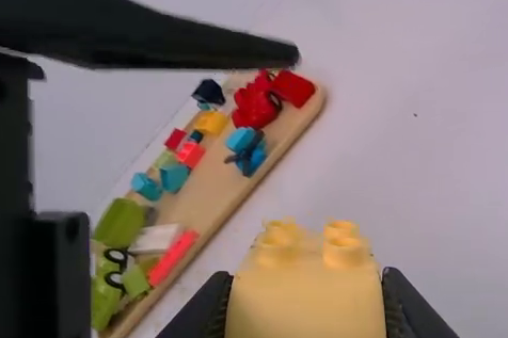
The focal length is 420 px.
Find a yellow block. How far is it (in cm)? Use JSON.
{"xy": [305, 315], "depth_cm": 8.1}
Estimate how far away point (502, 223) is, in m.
0.259
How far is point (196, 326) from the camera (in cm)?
6.7
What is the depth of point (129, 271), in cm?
46.3
